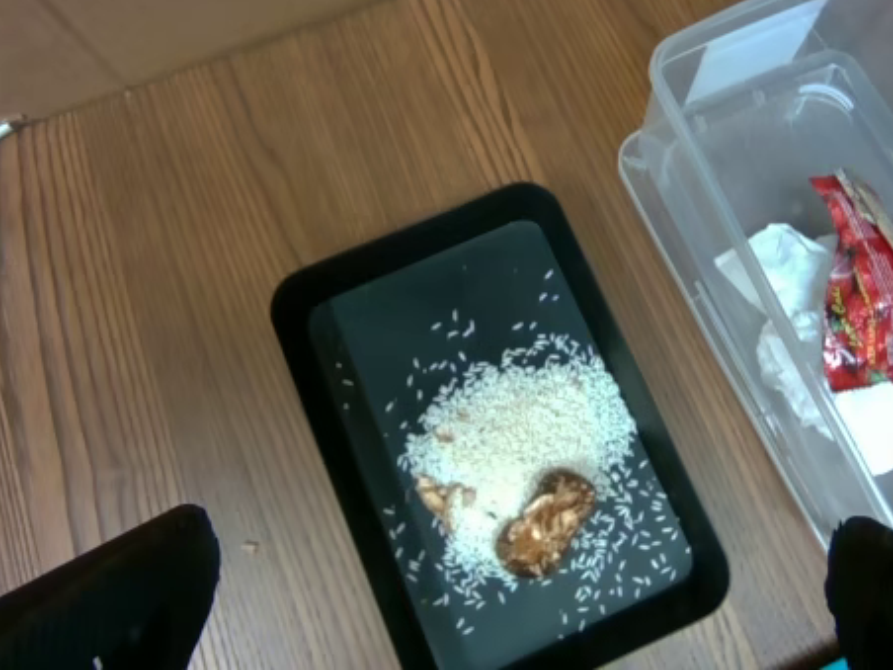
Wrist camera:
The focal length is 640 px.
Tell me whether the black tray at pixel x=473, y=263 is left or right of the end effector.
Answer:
left
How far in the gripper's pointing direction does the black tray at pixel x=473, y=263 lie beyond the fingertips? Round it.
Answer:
0.32 m
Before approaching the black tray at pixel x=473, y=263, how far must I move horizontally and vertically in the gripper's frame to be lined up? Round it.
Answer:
left 0.04 m / down 0.08 m
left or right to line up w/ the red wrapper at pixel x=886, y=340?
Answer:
right
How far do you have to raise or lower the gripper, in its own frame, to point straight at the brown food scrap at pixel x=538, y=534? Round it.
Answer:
down 0.21 m
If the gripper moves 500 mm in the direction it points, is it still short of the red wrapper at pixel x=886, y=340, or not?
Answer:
no
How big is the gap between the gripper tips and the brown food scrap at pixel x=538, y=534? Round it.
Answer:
0.30 m
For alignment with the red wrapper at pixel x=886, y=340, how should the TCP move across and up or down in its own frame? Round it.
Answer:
right 0.20 m / down 0.10 m
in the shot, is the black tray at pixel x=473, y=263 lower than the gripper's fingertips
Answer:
no
